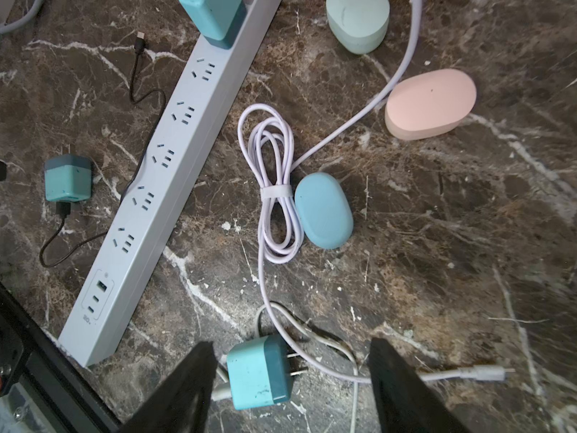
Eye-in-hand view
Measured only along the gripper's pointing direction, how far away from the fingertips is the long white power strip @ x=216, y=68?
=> The approach depth from the fingertips to the long white power strip @ x=216, y=68 is about 19.2 centimetres.
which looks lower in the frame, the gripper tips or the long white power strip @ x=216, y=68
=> In the frame, the gripper tips appear lower than the long white power strip @ x=216, y=68.
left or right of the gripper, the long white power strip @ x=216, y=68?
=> To line up with the long white power strip @ x=216, y=68, the gripper must shift left.
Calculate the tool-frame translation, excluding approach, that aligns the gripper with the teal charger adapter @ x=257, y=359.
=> To line the gripper up with the teal charger adapter @ x=257, y=359 in its own frame, it should move 2.7 centimetres to the left and 8.7 centimetres down.
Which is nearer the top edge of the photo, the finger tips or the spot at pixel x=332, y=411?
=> The finger tips are closer to the top edge than the spot at pixel x=332, y=411.
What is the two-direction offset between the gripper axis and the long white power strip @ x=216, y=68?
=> To center the long white power strip @ x=216, y=68 on the tool axis, the gripper moves 7.1 centimetres to the left and 10.1 centimetres up.
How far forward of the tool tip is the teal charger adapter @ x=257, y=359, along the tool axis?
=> Projected onto the approach axis, the distance from the fingertips to the teal charger adapter @ x=257, y=359 comes to 5.7 centimetres.
